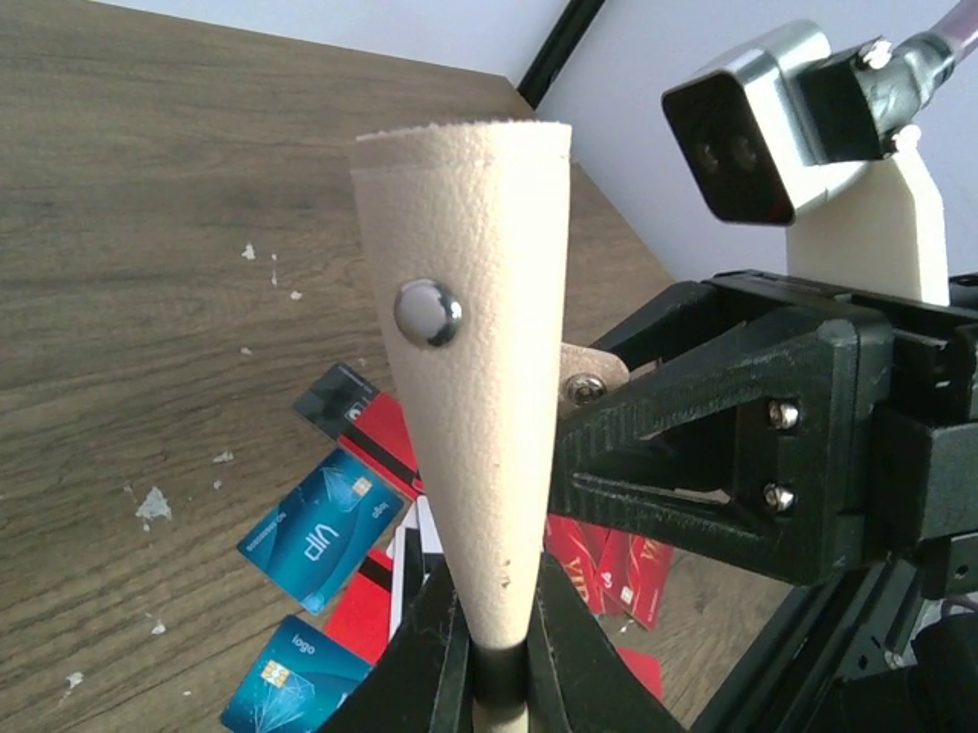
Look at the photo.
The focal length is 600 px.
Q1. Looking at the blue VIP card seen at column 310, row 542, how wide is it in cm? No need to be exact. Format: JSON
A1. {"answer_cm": 5}

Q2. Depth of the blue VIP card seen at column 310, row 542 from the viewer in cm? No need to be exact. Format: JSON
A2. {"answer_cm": 32}

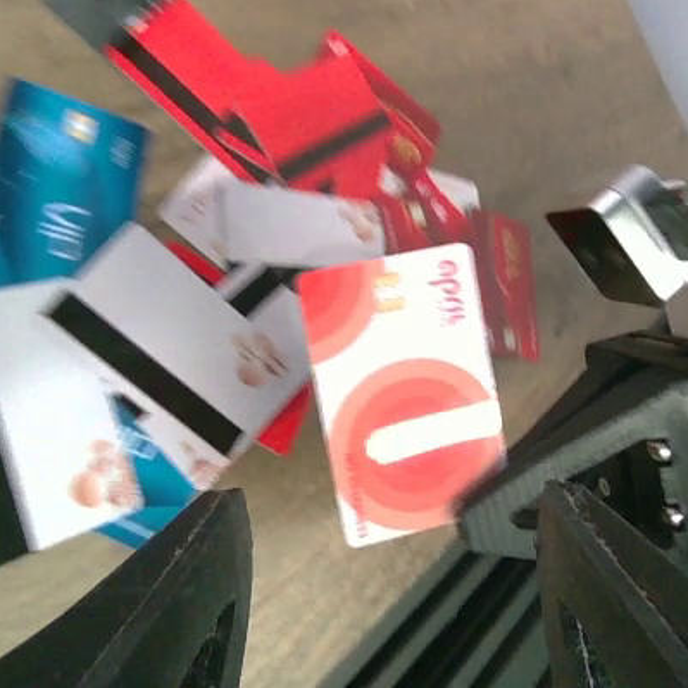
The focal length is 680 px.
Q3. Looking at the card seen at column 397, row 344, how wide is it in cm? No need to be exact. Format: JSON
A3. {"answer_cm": 6}

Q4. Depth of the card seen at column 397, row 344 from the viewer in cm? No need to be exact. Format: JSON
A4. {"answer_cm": 20}

